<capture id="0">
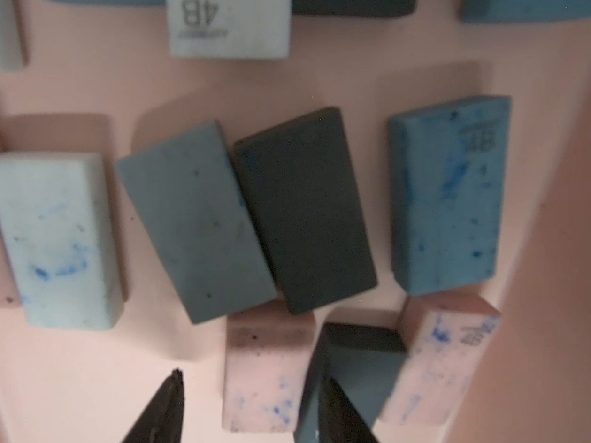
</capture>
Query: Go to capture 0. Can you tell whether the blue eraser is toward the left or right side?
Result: right
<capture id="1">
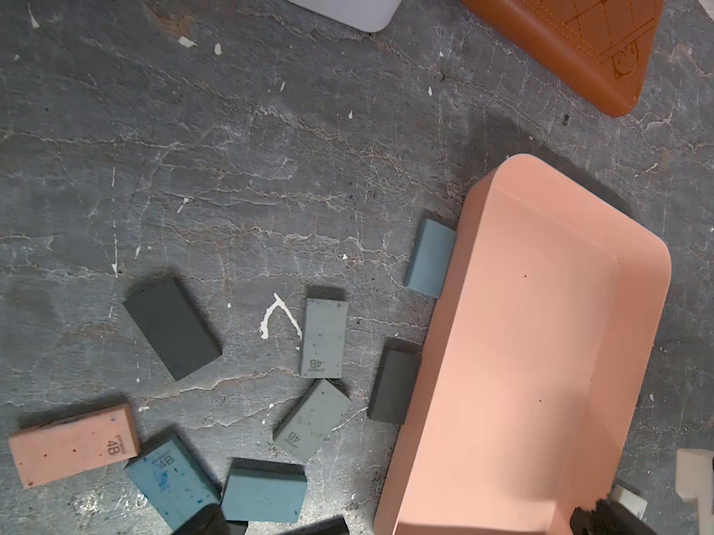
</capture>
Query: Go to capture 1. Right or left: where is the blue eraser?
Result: left
